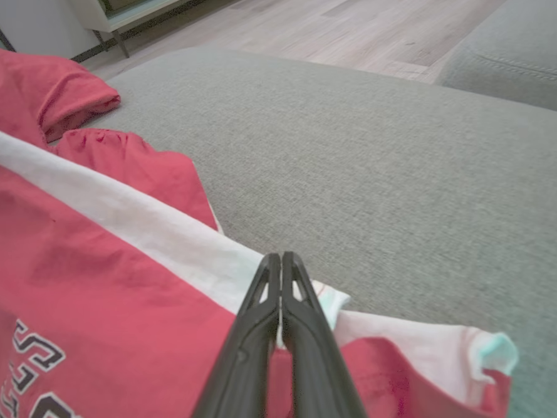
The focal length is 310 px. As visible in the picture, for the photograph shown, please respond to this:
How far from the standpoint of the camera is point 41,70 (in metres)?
0.341

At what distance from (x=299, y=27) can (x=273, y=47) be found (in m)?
0.224

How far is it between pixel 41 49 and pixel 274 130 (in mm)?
2197

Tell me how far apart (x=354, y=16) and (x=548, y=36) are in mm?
1331

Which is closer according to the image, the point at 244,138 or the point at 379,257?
the point at 379,257

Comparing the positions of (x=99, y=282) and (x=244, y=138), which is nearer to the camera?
(x=99, y=282)

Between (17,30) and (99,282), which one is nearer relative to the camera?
(99,282)

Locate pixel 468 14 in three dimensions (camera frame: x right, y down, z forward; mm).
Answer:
(754, -771, 1269)

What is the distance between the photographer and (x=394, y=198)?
0.581 feet

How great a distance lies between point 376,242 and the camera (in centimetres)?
15.8

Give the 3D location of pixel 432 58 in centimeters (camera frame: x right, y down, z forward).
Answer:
(52.1, -50.9, 108.7)

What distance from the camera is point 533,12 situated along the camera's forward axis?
391mm

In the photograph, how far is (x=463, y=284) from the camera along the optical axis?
0.134 meters

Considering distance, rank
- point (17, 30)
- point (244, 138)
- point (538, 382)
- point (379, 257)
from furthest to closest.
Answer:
point (17, 30)
point (244, 138)
point (379, 257)
point (538, 382)

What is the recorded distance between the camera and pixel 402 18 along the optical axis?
4.481 feet

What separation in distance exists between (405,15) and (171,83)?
1.376m

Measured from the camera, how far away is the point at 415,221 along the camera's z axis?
16.3 cm

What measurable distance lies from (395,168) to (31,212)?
202 millimetres

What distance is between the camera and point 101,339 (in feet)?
0.356

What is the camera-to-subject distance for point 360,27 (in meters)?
1.394

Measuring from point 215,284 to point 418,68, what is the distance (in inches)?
45.53

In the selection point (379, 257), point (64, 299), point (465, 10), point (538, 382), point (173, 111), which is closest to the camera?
point (538, 382)

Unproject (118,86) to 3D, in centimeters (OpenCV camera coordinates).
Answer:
(-21.0, -16.1, 41.7)
